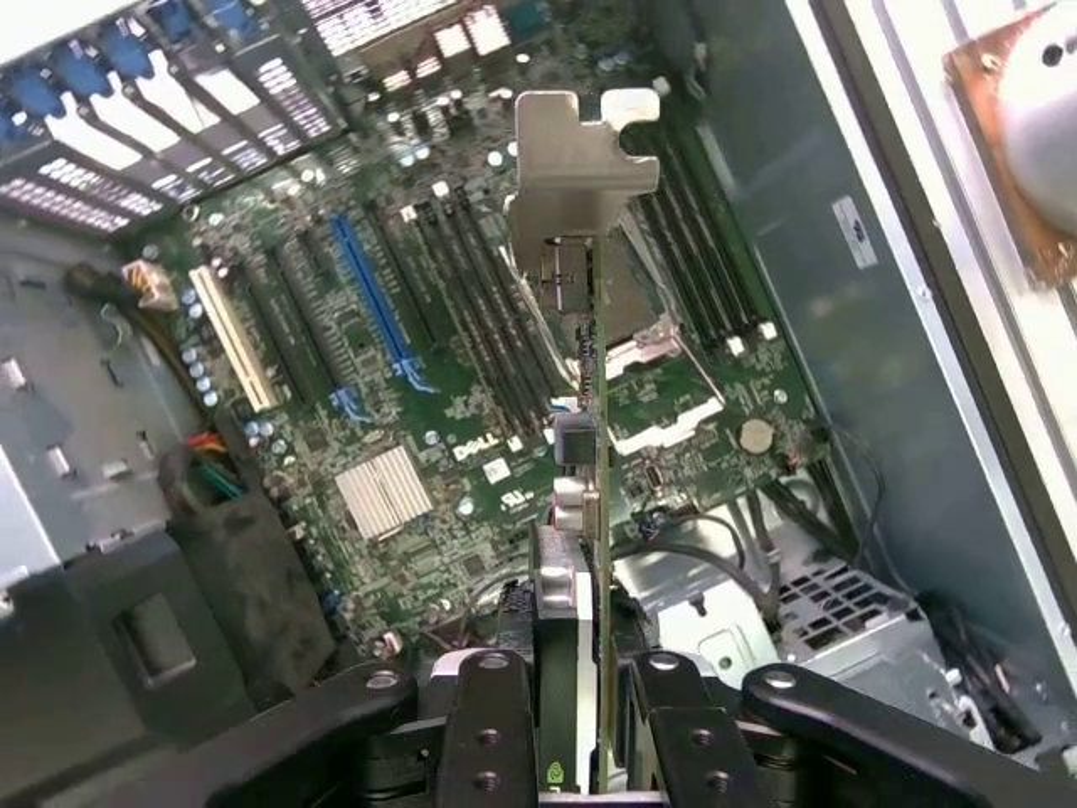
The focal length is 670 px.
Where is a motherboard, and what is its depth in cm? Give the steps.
Position in the image: (360, 329)
Edges: (220, 433), (725, 202)
Span in the image = √((725 - 220)² + (433 - 202)²) = 555 px
Real span ≈ 31.3 cm
Depth = focal length · real span / span in the image = 670 · 31.3 / 555 = 37.8 cm
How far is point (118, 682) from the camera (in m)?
0.241
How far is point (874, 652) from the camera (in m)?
0.316
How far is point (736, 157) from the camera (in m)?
0.355
